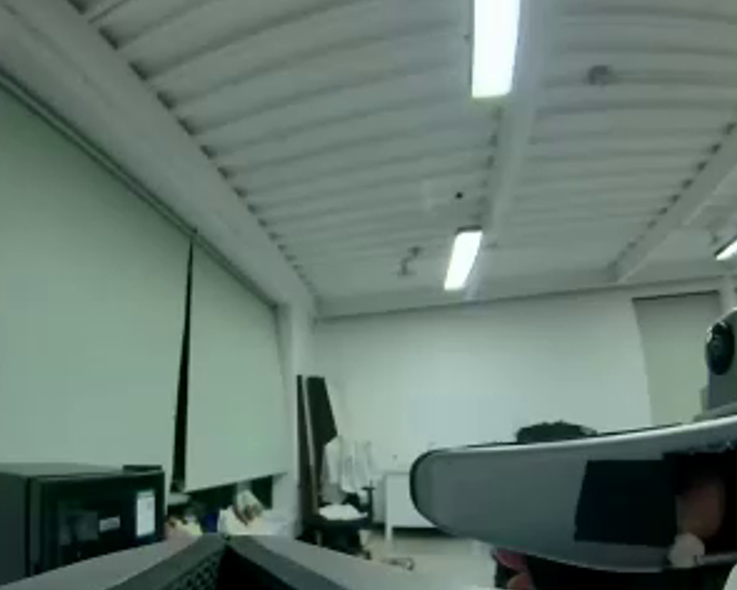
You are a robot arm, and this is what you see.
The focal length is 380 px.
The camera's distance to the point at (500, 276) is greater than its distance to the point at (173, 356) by 296 centimetres.
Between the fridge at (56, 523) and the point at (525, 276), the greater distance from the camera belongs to the point at (525, 276).
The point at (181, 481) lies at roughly 195 centimetres from the camera.
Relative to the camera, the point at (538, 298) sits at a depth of 530 centimetres.
